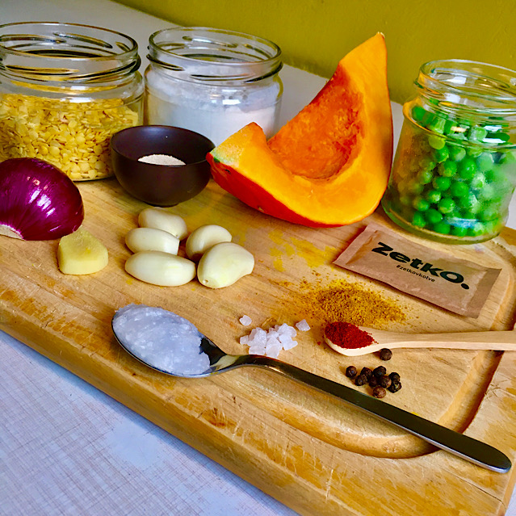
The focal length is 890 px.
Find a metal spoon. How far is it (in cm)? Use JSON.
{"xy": [355, 400], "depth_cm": 39.8}
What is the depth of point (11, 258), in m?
0.468
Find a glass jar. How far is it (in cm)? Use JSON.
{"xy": [212, 81], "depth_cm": 53.3}
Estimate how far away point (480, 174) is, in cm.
49.2
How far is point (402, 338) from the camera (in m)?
0.439
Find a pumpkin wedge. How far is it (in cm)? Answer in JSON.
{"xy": [319, 149], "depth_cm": 55.8}
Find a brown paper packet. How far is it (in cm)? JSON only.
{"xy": [419, 270], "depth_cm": 49.5}
